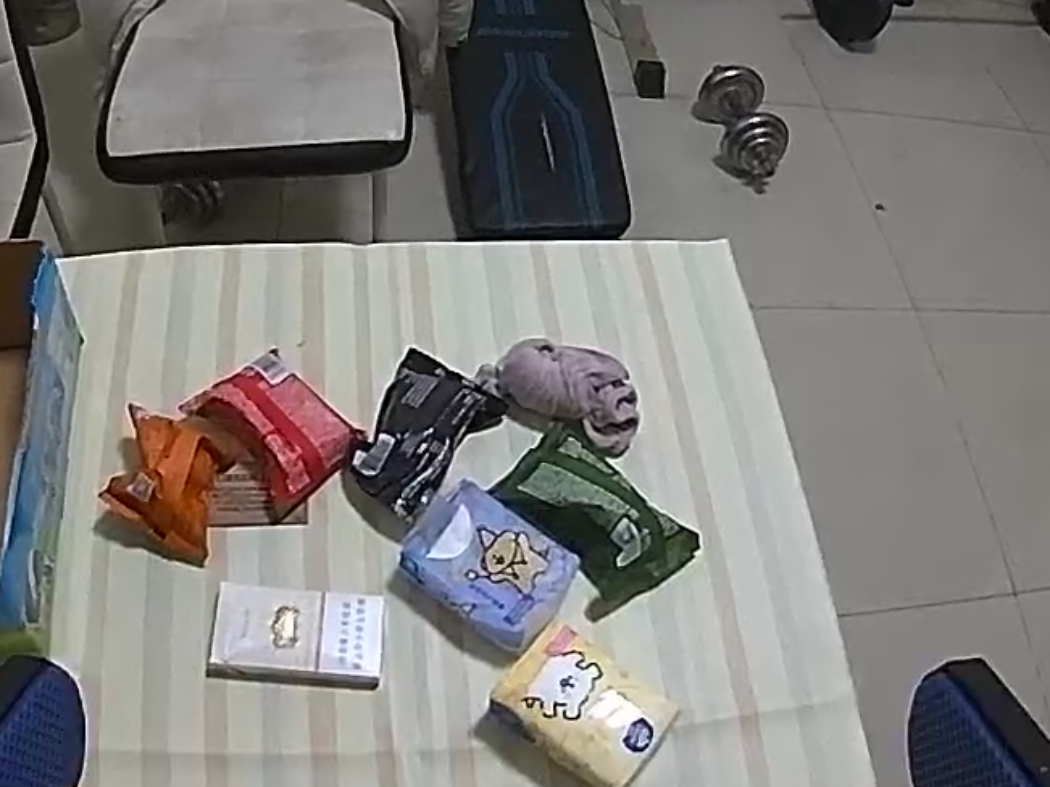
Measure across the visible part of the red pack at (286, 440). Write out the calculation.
Actual span ≈ 10.2 cm
Edges: (227, 375), (322, 481)
Span in the image = √((322 - 227)² + (481 - 375)²) = 142 px
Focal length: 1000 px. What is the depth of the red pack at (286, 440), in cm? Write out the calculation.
Depth = focal length · actual span / span in the image = 1000 · 10.2 / 142 = 71.8 cm
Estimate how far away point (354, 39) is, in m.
1.45
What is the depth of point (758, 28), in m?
2.26
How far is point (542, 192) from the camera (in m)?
1.73
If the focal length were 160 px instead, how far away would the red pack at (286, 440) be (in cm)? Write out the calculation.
Depth = focal length · actual span / span in the image = 160 · 10.2 / 142 = 11.5 cm
